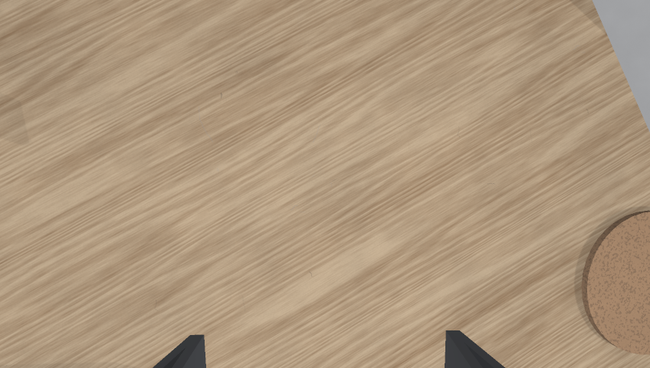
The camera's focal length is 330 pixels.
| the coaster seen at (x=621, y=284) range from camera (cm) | 21.5 |
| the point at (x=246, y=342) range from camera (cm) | 19.2 |
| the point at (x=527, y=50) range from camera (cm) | 20.4 |
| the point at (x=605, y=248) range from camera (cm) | 21.2 |
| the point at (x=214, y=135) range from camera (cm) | 18.4 |
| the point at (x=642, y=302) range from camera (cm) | 21.8 |
